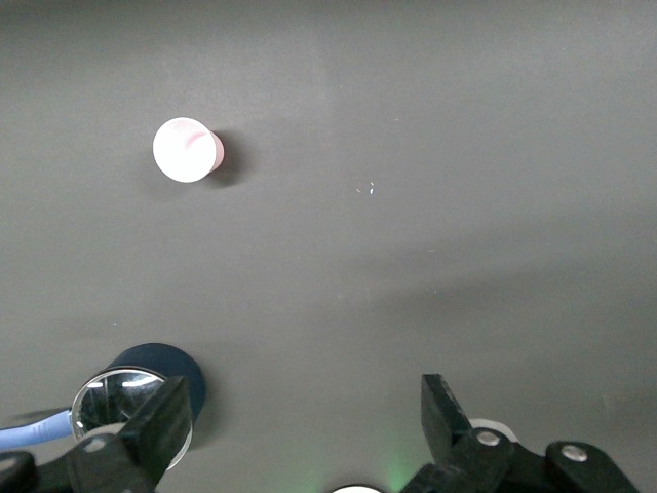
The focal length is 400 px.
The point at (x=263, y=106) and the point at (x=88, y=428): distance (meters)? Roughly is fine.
roughly 0.53 m
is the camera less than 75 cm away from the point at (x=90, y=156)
Yes
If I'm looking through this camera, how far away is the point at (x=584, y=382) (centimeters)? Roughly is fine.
65 cm.
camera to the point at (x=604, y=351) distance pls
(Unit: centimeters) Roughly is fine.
I'd estimate 64 cm.
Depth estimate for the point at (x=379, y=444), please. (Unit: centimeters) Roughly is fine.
I'd estimate 68 cm.
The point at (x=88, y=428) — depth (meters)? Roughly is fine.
That's 0.57 m.
